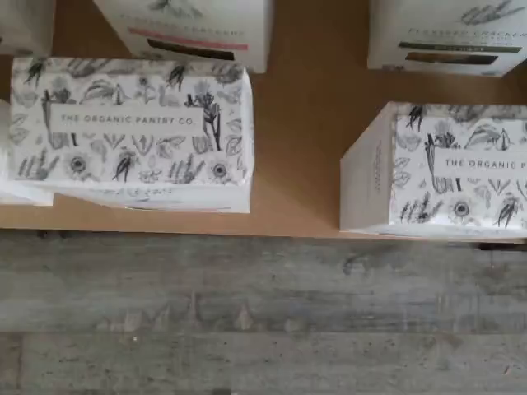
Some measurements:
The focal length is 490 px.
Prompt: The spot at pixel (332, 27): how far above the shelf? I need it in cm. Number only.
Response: 0.0

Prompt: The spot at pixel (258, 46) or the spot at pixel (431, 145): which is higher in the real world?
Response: spot at pixel (431, 145)

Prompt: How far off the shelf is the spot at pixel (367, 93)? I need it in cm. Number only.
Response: 0.0

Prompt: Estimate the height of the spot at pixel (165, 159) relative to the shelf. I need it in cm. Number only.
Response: 18.4

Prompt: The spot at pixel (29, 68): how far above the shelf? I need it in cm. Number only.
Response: 18.3

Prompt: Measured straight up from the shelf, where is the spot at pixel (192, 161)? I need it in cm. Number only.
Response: 18.4

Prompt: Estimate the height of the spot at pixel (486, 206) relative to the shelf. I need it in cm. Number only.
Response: 18.5

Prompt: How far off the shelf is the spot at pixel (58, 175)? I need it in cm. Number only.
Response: 18.2

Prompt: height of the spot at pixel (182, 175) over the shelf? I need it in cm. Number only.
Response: 18.2

